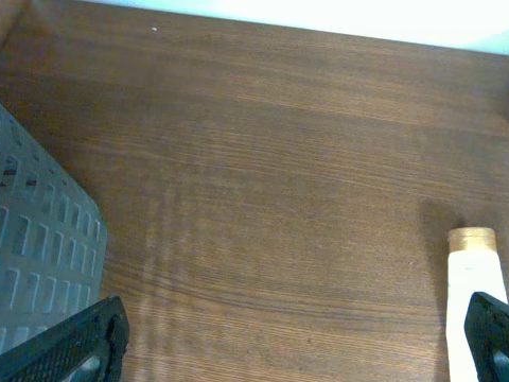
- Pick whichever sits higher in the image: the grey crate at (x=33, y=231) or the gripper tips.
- The grey crate at (x=33, y=231)
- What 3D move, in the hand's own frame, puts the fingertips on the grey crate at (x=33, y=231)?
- Left by 20.6 cm, down by 7.2 cm, forward by 15.2 cm
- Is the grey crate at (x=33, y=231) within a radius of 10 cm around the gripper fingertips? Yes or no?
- No
